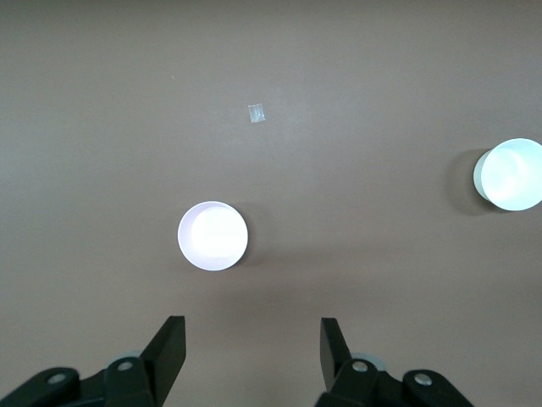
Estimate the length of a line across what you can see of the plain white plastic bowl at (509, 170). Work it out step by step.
Physical span ≈ 11.5 cm
Opposite edges: (507, 141), (507, 209)
Apparent span = 209 - 141 = 68 px
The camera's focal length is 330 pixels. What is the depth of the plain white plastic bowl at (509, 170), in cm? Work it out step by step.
Depth = focal length × physical span / apparent span = 330 × 11.5 / 68 = 55.8 cm
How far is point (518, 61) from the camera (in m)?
0.553
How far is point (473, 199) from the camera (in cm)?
57.8
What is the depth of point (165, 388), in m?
0.130
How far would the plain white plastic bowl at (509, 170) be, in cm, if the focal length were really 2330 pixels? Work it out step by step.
Depth = focal length × physical span / apparent span = 2330 × 11.5 / 68 = 394.0 cm
